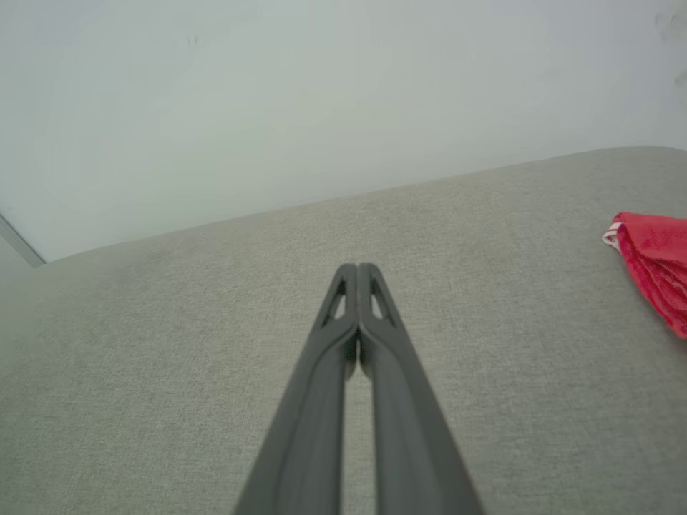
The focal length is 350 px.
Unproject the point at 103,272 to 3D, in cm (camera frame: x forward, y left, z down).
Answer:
(50.7, 34.6, 2.2)

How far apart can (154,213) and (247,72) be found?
38.8cm

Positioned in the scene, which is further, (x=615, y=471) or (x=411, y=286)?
(x=411, y=286)

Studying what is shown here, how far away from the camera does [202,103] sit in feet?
2.026

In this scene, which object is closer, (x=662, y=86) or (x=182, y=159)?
(x=662, y=86)

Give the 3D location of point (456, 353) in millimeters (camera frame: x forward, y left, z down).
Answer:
(241, -78, 66)

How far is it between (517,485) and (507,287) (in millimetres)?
142

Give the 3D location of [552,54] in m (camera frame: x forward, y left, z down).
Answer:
(0.510, -0.317, -0.310)

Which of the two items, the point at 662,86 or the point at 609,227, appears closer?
the point at 609,227

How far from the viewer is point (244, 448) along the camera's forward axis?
232 millimetres

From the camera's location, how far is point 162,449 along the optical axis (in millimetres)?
248

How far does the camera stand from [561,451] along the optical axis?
7.23 inches

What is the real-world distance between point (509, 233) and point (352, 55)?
39.4 cm

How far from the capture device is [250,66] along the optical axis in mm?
571

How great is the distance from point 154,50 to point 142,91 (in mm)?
79

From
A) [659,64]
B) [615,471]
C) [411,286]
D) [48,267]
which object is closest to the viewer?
[615,471]

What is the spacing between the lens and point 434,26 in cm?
50.8

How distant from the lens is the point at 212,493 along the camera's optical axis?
218 mm

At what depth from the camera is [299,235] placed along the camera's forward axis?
0.429 metres

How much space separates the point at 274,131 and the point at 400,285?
0.447m

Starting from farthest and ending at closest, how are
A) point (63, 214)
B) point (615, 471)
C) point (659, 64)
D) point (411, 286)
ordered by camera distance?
1. point (63, 214)
2. point (659, 64)
3. point (411, 286)
4. point (615, 471)

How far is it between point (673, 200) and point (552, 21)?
33.8cm

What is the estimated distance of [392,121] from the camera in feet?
1.957
